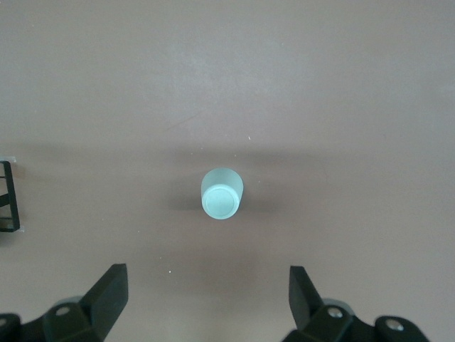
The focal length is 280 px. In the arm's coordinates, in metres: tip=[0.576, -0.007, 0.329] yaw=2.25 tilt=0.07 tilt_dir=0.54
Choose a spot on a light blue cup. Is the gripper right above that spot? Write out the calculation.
Light blue cup: at (222, 187)
Going straight down, the gripper lands at: (222, 176)
Offset right in the picture ≈ 0.000 m
Offset up in the picture ≈ -0.009 m
Picture right, in the arm's axes = (cos(yaw), sin(yaw)) = (cos(2.25), sin(2.25)) = (-0.628, 0.778)
Picture up, in the arm's axes = (-sin(yaw), cos(yaw)) = (-0.778, -0.628)
Move = offset right * picture right + offset up * picture up = 0.000 * (-0.628, 0.778) + (-0.009) * (-0.778, -0.628) = (0.007, 0.006) m
New position = tip + move = (0.576, -0.007) + (0.007, 0.006) = (0.583, -0.001) m
Distance to move = sqrt(0.007^2 + 0.006^2) = 0.009 m
Lined up (within 0.02 m)? 0.009 < 0.02, so yes
